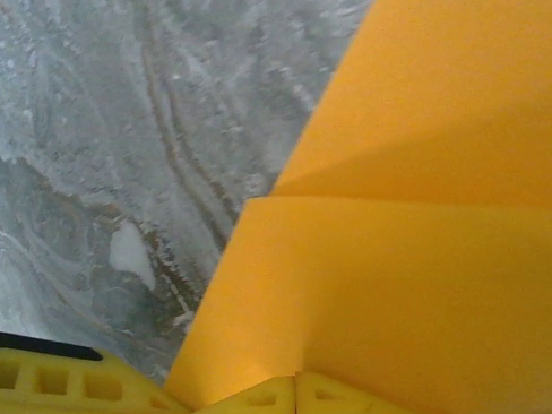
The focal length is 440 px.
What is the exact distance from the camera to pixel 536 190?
59mm

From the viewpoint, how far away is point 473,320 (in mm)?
65

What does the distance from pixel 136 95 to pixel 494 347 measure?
10.0 cm

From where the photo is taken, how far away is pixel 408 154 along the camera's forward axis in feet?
0.24

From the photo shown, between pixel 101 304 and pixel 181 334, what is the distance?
3.9 cm

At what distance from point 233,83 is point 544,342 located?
0.07 m

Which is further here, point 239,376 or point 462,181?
point 239,376

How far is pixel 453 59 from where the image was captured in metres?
0.07

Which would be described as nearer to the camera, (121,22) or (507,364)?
(507,364)

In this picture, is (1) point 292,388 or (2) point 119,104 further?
(2) point 119,104

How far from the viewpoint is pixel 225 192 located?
10.3 cm

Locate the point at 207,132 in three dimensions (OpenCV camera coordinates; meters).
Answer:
(-0.016, -0.017, 0.104)

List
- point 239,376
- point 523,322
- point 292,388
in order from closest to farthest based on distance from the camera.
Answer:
point 523,322
point 292,388
point 239,376

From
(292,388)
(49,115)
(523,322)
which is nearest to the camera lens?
(523,322)

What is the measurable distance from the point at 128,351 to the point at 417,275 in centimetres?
10.5

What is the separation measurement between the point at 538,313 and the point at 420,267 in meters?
0.02

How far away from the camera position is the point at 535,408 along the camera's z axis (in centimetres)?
6.4

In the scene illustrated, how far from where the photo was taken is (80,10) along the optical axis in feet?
0.41

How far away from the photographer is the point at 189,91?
105mm

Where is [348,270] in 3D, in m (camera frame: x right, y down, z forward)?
(0.013, 0.011, 0.078)

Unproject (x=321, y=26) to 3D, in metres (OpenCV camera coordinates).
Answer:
(0.008, -0.033, 0.082)

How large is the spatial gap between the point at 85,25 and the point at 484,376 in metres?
0.13

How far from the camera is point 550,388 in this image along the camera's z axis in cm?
6.1
